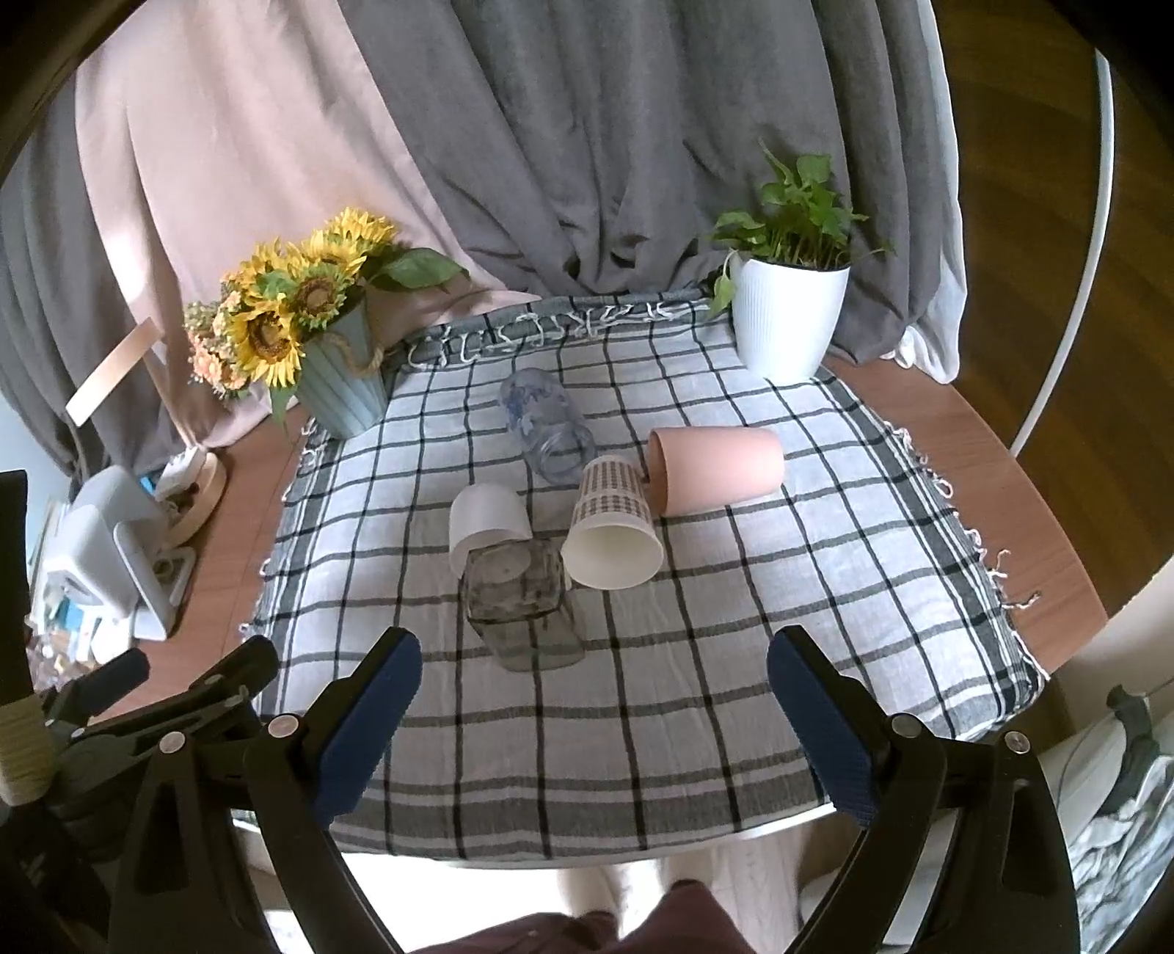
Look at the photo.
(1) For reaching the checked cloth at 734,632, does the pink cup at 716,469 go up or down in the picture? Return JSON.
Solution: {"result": "down"}
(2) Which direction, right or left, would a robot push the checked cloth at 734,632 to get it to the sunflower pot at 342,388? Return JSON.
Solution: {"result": "left"}
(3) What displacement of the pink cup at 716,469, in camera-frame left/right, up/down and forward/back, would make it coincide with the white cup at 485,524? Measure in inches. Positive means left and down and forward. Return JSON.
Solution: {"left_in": 6.9, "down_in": 1.7, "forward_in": -0.9}
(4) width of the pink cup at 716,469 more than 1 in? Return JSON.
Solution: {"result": true}
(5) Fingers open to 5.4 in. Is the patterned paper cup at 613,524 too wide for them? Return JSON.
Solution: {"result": false}
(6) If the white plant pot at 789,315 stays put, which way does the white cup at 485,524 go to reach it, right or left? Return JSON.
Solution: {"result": "right"}
